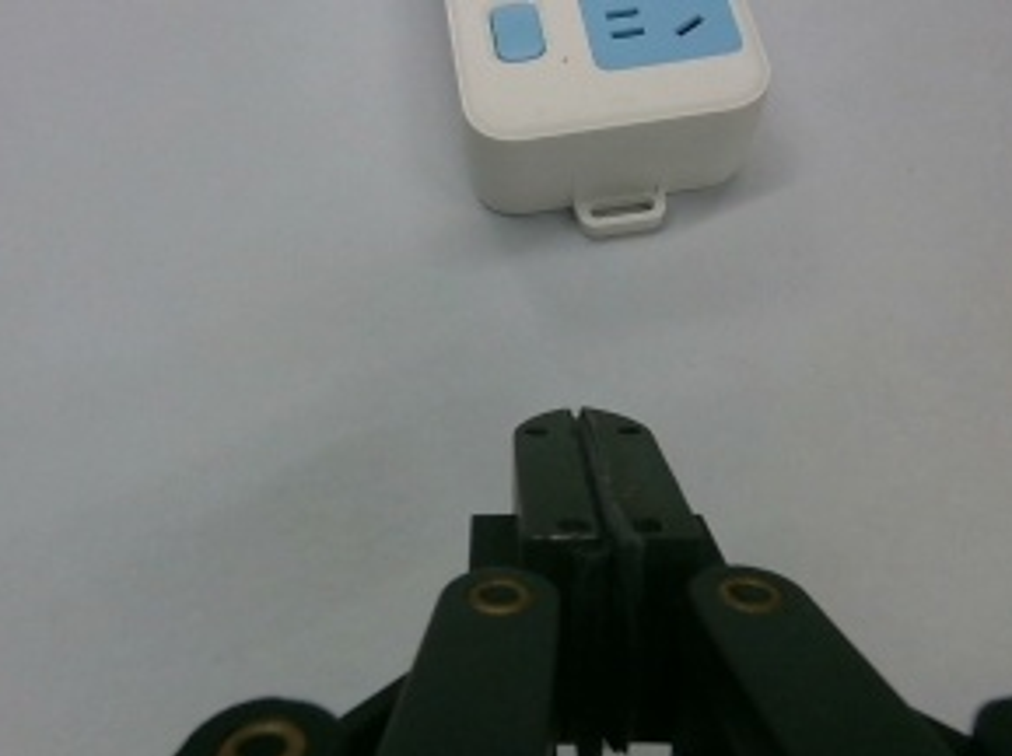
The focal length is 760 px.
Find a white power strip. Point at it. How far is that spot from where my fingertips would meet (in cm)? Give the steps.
Where the fingertips would meet: at (579, 470), depth ≈ 11.4 cm
White power strip: at (611, 85), depth ≈ 17.0 cm
Forward = object depth - fingertip depth = 17.0 - 11.4 = 5.6 cm
Right of the fingertips ≈ 1.2 cm
Down from the fingertips ≈ -8.3 cm
Straight-line distance = √(forward² + right² + down²) = √(5.6² + 1.2² + (-8.3)²) = 10.1 cm
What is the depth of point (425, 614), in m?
0.156
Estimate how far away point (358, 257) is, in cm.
19.0
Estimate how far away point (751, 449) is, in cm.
16.7
